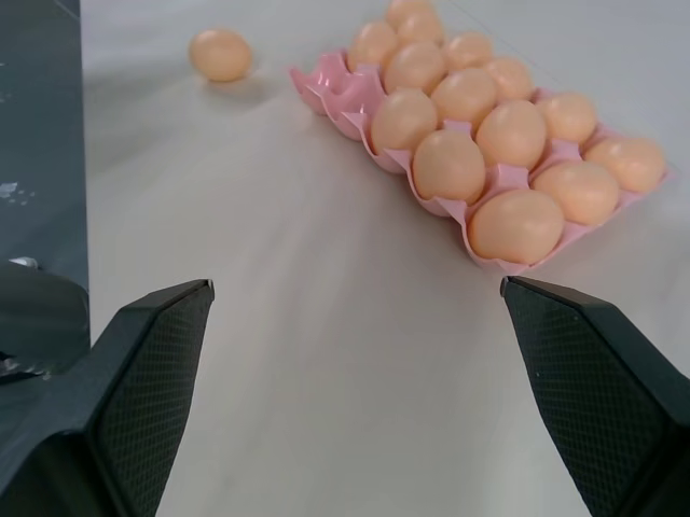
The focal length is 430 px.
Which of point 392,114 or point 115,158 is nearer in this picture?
point 392,114

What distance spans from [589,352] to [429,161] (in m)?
0.18

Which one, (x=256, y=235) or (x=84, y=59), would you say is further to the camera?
(x=84, y=59)

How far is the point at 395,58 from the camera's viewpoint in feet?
0.99

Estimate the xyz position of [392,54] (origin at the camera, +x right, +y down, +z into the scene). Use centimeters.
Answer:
(4.0, -15.4, 32.0)

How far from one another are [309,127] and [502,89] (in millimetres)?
138

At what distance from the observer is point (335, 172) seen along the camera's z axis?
293 millimetres

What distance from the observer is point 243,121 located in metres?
0.33

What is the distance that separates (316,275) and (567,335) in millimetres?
172

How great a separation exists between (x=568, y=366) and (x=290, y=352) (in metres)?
0.15

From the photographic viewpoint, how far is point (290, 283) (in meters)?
0.24

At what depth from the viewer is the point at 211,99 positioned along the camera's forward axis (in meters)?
0.35

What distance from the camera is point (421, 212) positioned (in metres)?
0.27

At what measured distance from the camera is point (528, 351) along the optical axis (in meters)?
0.09

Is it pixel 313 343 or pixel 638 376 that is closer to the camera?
pixel 638 376

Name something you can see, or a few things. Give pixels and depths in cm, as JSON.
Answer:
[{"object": "table", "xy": [271, 323], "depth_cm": 22.0}, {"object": "egg carton", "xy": [334, 98], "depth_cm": 30.5}]

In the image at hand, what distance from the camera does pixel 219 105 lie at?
34.4 centimetres

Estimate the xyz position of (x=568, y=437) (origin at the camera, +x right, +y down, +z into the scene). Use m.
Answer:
(0.041, 0.032, 0.075)
